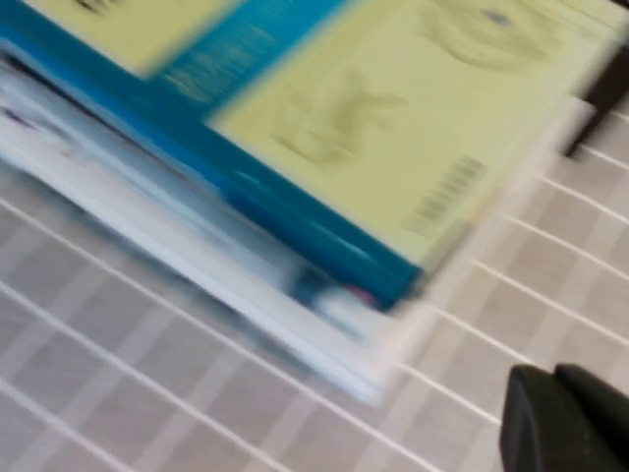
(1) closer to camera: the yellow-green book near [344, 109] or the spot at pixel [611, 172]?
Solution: The yellow-green book near [344, 109]
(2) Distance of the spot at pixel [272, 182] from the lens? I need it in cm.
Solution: About 24.0 cm
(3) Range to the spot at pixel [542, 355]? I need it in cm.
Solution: About 33.7 cm
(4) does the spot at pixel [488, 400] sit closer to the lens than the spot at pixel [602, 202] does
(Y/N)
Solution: Y
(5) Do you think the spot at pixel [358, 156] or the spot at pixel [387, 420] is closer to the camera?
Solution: The spot at pixel [358, 156]
